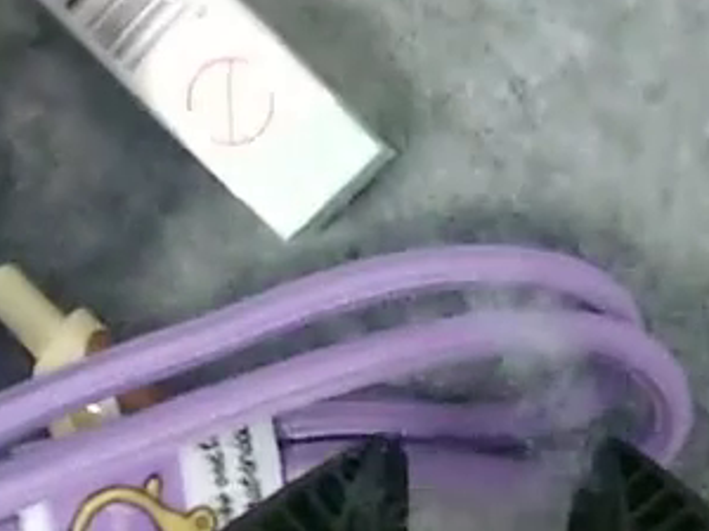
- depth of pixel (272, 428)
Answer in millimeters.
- Approximately 133 mm.
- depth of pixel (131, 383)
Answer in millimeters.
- Approximately 131 mm.
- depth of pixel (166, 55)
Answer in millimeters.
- Approximately 129 mm.
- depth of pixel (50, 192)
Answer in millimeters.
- Approximately 146 mm.
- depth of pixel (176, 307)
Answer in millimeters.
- Approximately 144 mm.
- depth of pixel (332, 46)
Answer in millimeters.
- Approximately 142 mm.
